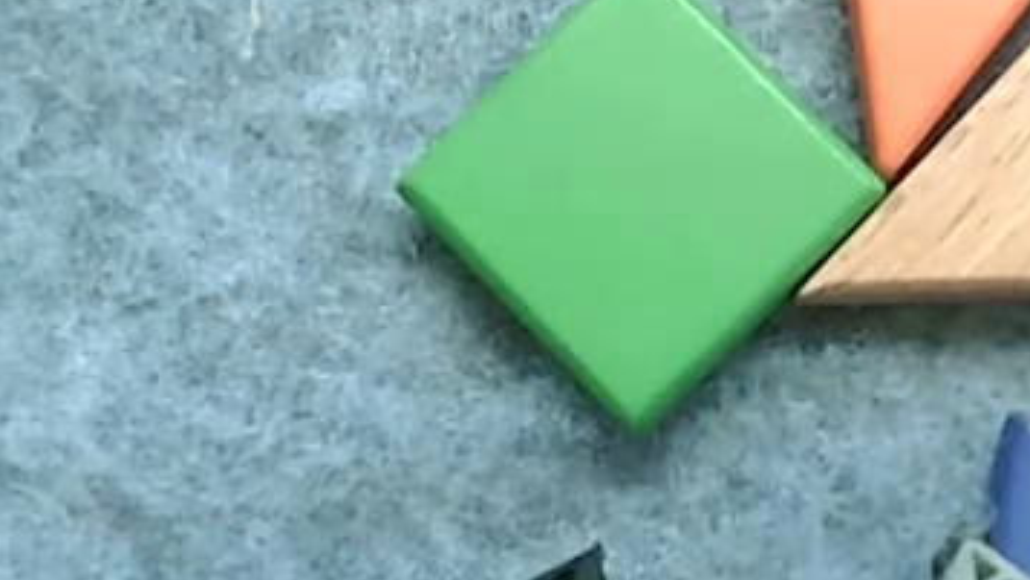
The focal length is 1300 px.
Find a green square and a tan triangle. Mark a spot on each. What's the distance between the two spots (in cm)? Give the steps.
Green square: pixel (639, 189), depth ≈ 12.8 cm
Tan triangle: pixel (1028, 203), depth ≈ 12.7 cm
Gap in the image plane ≈ 3.8 cm
Depth gap = 12.8 - 12.7 = 0.1 cm
Total distance = √(gap in the image plane² + depth gap²) = √(3.8² + 0.1²) = 3.8 cm
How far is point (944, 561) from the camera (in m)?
0.127
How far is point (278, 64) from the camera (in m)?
0.140
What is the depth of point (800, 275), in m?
0.127
